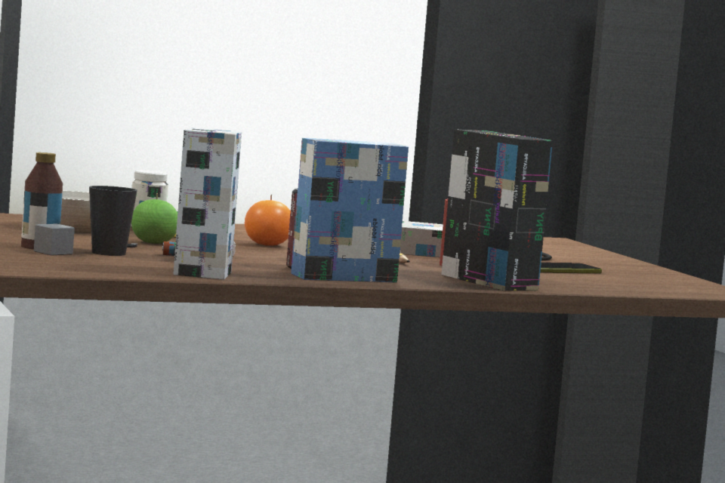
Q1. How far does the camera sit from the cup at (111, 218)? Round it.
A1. 282 cm

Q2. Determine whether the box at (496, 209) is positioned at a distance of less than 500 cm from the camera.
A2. yes

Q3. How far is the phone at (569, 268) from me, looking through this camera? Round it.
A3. 309 cm

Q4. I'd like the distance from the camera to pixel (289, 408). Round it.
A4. 567 cm

